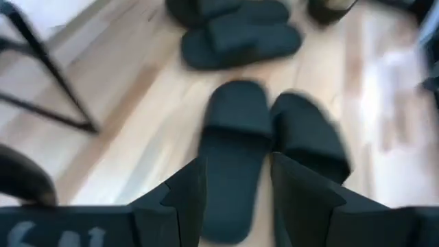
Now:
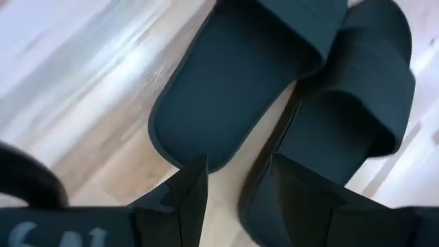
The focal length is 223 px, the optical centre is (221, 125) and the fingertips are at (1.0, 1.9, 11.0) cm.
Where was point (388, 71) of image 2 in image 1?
[313, 126]
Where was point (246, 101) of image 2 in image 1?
[243, 179]
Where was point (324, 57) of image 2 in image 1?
[271, 137]
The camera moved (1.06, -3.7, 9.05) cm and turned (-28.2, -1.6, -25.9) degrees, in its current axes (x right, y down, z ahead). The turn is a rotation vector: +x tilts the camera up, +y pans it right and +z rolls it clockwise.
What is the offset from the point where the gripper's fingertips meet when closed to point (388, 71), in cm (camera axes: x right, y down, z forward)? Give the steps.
Same point in image 1: (313, 126)
Lens distortion: small
Without the rotation = (313, 126) rotated by (28.2, 1.6, 25.9) degrees = (343, 59)
Shift in x = 343 - 388 = -45 px
Pixels from centre = 343 - 221 = 122 px
Depth = (focal length * move right - pixels from centre * move ahead) / shift = (223 * 1.06 - 122 * 9.05) / (-45) = (236.38 - 1104.1) / (-45) = -867.72 / (-45) = 19.3 cm
Right of the camera: about 14.7 cm
Down from the camera: about -4.7 cm
Offset = (right, down, depth) - fingertips = (14.7, -4.7, 19.3) - (1.0, 1.9, 11.0) = (13.7, -6.6, 8.3) cm
Would the fingertips close on that exact spot? no
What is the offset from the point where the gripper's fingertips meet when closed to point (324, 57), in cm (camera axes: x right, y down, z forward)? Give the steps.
Same point in image 1: (271, 137)
Lens distortion: small
Without the rotation = (271, 137) rotated by (28.2, 1.6, 25.9) degrees = (296, 50)
Shift in x = 296 - 324 = -28 px
Pixels from centre = 296 - 221 = 75 px
Depth = (focal length * move right - pixels from centre * move ahead) / shift = (223 * 1.06 - 75 * 9.05) / (-28) = (236.38 - 678.75) / (-28) = -442.37 / (-28) = 15.8 cm
Right of the camera = (x - centre x) * depth / focal length = (324 - 221) * 15.8 / 223 = 7.3 cm
Down from the camera = (y - centre y) * depth / focal length = (57 - 125) * 15.8 / 223 = -4.8 cm
Offset = (right, down, depth) - fingertips = (7.3, -4.8, 15.8) - (1.0, 1.9, 11.0) = (6.3, -6.7, 4.8) cm
Would the fingertips close on that exact spot? no
